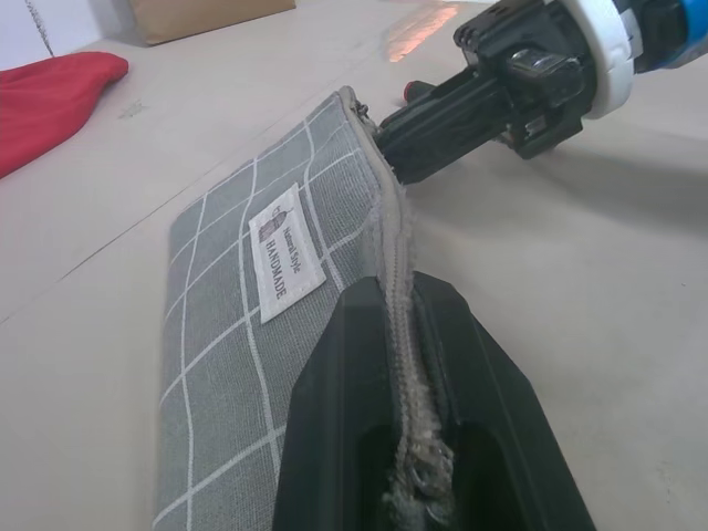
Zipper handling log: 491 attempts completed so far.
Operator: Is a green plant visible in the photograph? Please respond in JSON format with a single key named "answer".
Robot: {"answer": "no"}
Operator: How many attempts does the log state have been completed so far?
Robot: The log states that 491 attempts have been completed so far.
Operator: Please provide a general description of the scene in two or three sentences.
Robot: A fabric item with a pattern of crossing pale lines and a zipper along its edge is held by dark gripper jaws above a pale surface. Another dark mechanical gripper with white and blue parts reaches in from the upper right. A red object and part of a brown object are visible in the background.
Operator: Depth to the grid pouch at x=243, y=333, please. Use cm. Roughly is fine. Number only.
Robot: 14
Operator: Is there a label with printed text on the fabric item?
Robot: Yes, a label with printed text is attached to the fabric item.
